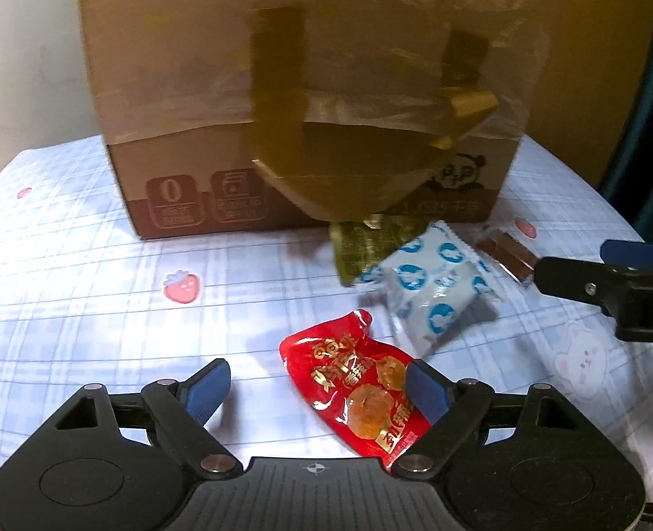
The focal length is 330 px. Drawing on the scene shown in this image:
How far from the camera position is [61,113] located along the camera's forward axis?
2.360 feet

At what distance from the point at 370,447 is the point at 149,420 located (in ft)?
0.300

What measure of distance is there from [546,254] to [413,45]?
20.8cm

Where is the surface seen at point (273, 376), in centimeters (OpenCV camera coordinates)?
(-2.6, 5.5, 15.9)

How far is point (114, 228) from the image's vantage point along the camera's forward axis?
0.232m

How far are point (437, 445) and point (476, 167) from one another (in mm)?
210

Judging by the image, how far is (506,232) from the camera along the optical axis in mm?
257

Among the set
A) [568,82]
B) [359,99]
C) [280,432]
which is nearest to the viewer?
[280,432]

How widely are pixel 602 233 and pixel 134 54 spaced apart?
1.534ft

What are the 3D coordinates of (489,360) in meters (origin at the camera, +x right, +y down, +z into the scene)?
(0.096, 0.054, 0.173)

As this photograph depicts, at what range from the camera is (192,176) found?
0.189 metres

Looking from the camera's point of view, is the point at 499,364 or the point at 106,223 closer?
the point at 499,364

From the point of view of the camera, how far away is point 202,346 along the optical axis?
16.6 centimetres

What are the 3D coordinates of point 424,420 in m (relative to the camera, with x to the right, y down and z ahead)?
(0.044, 0.069, 0.134)

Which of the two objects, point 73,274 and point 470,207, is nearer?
point 73,274

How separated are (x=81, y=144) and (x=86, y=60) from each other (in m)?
0.342

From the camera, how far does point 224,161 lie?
18.7 centimetres

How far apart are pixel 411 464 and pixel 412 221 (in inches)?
7.96

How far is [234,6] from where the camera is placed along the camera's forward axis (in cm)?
12.2

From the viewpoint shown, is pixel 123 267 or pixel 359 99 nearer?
pixel 359 99

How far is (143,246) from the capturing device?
218mm

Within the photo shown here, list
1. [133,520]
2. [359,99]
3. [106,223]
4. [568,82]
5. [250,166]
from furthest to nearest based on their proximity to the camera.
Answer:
[568,82] → [106,223] → [250,166] → [359,99] → [133,520]

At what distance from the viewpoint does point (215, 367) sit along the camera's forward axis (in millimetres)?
122
